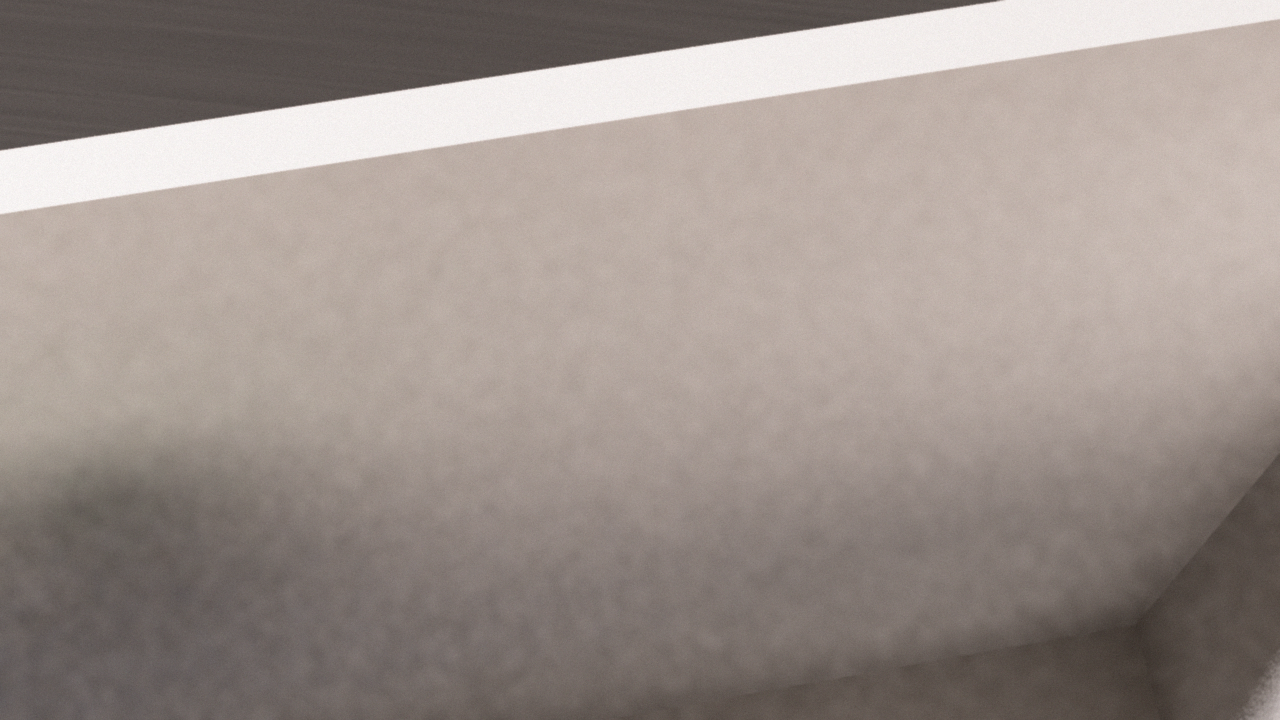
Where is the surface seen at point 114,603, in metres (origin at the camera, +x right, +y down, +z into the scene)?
(-0.058, 0.027, 0.473)

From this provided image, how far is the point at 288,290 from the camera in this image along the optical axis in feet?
1.280

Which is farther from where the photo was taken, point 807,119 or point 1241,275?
point 1241,275

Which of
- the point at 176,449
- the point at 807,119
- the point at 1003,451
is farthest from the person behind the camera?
the point at 1003,451

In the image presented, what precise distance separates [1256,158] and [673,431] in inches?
2.98

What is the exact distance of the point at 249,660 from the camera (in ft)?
1.665

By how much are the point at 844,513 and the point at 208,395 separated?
0.366 ft

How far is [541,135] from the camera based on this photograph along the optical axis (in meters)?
0.367

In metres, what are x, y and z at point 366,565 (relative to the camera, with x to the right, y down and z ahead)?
(-0.031, 0.023, 0.480)

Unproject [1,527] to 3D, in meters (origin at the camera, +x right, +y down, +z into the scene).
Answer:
(-0.065, 0.017, 0.438)

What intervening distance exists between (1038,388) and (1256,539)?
72 mm

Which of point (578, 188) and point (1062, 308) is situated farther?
point (1062, 308)

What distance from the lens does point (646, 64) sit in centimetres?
36.9

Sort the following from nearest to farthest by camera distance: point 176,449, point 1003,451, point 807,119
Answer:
1. point 807,119
2. point 176,449
3. point 1003,451

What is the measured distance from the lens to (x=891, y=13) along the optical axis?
2.029ft

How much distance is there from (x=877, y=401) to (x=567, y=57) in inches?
6.25

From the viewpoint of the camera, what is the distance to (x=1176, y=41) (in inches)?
14.89

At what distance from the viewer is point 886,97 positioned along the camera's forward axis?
376 millimetres

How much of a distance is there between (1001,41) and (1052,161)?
0.029m

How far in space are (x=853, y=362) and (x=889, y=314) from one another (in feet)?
0.046

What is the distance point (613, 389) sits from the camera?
0.439 meters

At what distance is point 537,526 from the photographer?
0.480 m
